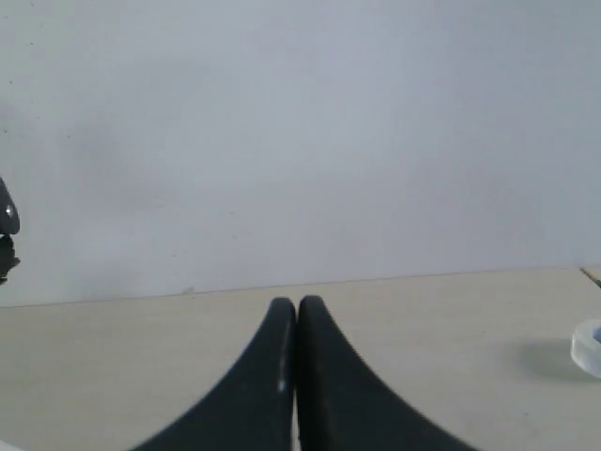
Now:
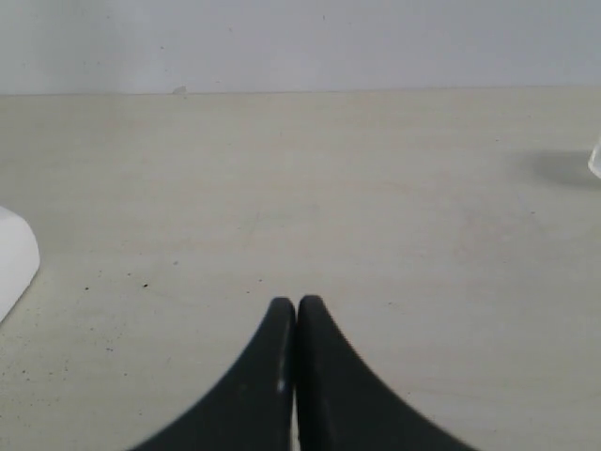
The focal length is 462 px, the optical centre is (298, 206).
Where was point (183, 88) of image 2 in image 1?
[192, 288]
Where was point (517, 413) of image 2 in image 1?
out of view
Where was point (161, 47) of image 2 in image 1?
[173, 255]
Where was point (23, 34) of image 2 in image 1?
[50, 251]
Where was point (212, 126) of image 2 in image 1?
[219, 327]
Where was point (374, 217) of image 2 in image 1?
hidden
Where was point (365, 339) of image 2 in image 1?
out of view
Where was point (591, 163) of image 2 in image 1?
[572, 353]
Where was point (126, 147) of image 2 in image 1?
[138, 356]
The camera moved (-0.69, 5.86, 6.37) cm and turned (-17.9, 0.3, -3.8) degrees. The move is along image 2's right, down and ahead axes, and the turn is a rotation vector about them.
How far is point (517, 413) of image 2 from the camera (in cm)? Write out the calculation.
Same point in image 1: out of view, so can't triangulate
Estimated depth ≈ 27.7 cm
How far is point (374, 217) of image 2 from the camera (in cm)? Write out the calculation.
Same point in image 1: hidden, so can't triangulate
Estimated depth ≈ 43.7 cm
